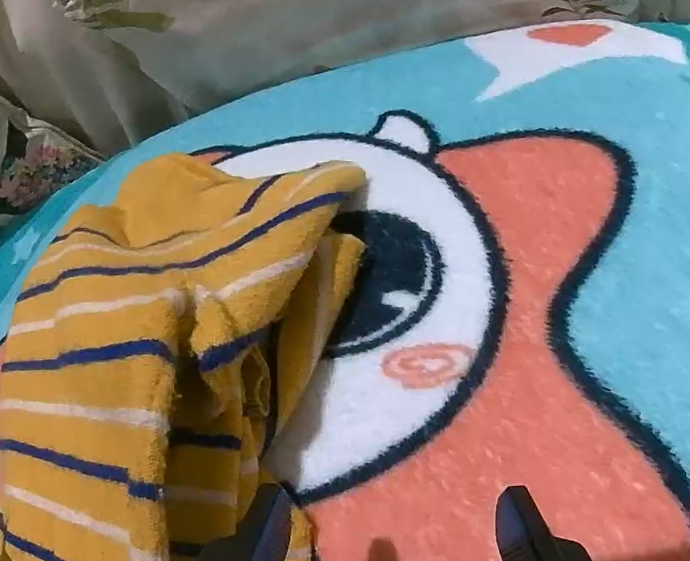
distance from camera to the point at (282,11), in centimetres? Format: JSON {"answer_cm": 33.6}
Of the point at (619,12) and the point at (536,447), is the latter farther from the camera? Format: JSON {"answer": false}
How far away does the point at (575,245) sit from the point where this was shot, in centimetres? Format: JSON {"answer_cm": 20.2}
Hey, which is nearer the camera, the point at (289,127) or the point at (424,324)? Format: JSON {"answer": "point at (424,324)"}
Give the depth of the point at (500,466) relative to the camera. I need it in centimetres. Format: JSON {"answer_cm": 16.1}
